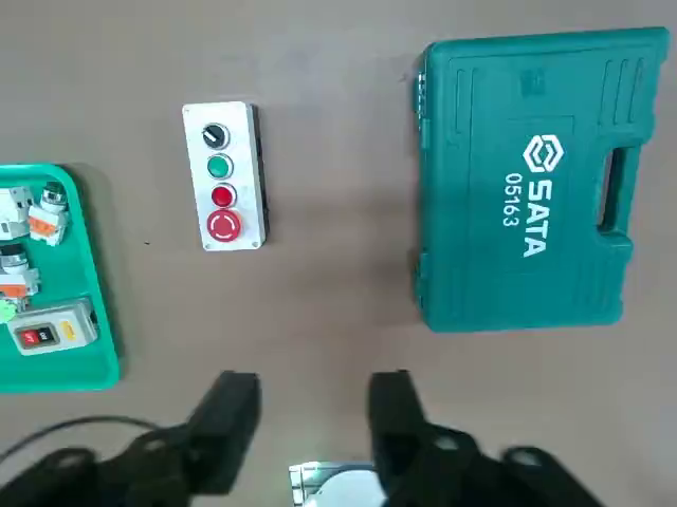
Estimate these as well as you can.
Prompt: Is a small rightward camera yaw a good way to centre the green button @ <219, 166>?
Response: No

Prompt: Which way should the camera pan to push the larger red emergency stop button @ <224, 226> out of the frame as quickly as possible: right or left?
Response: Right

